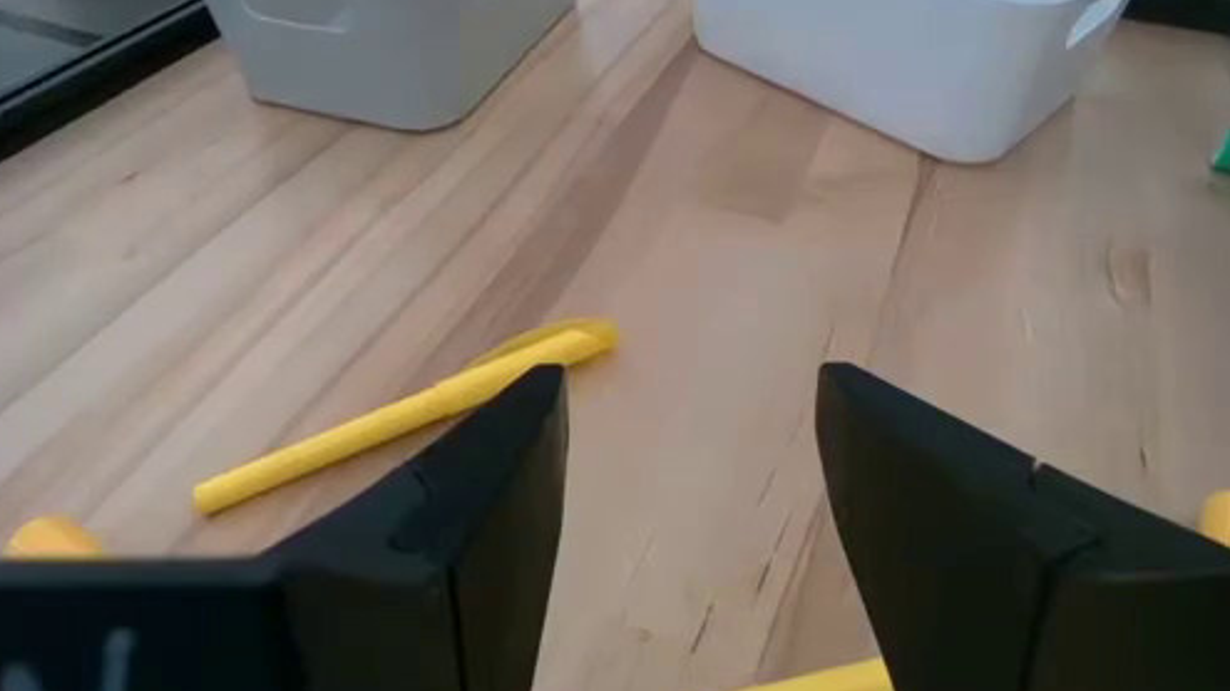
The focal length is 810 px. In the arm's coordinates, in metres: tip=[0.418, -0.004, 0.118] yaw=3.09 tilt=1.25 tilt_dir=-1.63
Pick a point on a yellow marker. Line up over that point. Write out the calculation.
Yellow marker: at (572, 341)
Where the gripper would land: below the picture
Offset right in the picture: about -0.024 m
Offset up in the picture: about 0.123 m
Picture right, in the arm's axes = (cos(yaw), sin(yaw)) = (cos(3.09), sin(3.09)) = (-0.999, 0.052)
Picture up, in the arm's axes = (-sin(yaw), cos(yaw)) = (-0.052, -0.999)
Move = offset right * picture right + offset up * picture up = -0.024 * (-0.999, 0.052) + 0.123 * (-0.052, -0.999) = (0.018, -0.124) m
New position = tip + move = (0.418, -0.004) + (0.018, -0.124) = (0.436, -0.128) m
Distance to move = sqrt(0.018^2 + (-0.124)^2) = 0.125 m
Lined up before the move (within 0.02 m)? 0.125 >= 0.02, so no
